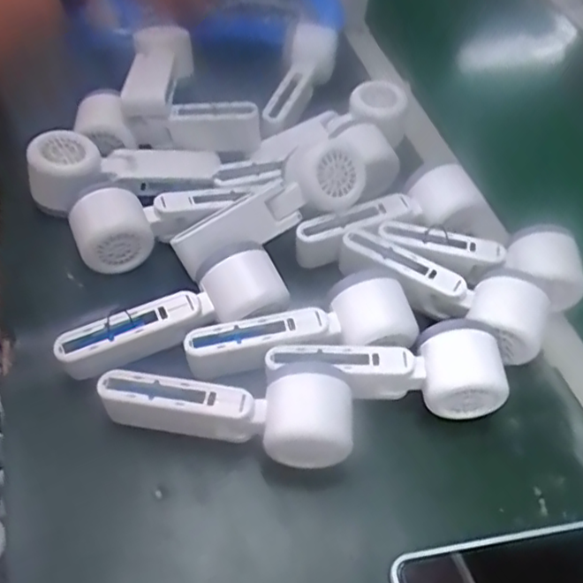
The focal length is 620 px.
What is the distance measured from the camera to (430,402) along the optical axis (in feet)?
1.40

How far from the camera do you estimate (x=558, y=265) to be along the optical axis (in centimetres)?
49.5

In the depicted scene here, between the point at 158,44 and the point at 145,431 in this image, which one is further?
the point at 158,44

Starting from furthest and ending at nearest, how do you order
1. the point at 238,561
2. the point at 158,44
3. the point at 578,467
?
1. the point at 158,44
2. the point at 578,467
3. the point at 238,561

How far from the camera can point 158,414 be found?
0.41 m

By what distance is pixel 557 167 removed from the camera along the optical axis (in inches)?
44.26

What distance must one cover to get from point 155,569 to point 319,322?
0.19 metres

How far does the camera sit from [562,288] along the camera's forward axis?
1.569 feet

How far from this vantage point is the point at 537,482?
43.0 cm

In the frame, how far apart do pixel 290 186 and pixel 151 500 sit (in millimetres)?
252

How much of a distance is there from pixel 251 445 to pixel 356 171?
0.23 m

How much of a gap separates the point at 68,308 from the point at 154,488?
17.0 centimetres

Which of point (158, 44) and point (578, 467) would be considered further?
point (158, 44)

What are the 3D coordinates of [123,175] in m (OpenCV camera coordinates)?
(-0.137, -0.095, 0.507)

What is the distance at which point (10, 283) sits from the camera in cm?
49.4

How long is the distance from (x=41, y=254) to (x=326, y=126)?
0.914 feet

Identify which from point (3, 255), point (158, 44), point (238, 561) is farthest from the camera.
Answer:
point (158, 44)

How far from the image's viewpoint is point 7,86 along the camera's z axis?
592mm

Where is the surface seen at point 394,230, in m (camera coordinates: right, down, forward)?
(0.082, -0.048, 0.497)

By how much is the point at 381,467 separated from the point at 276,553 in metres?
0.09

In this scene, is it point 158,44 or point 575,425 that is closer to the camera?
point 575,425

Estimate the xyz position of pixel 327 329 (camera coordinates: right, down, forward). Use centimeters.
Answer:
(2.6, 2.7, 44.4)

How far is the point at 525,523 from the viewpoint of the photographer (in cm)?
40.8
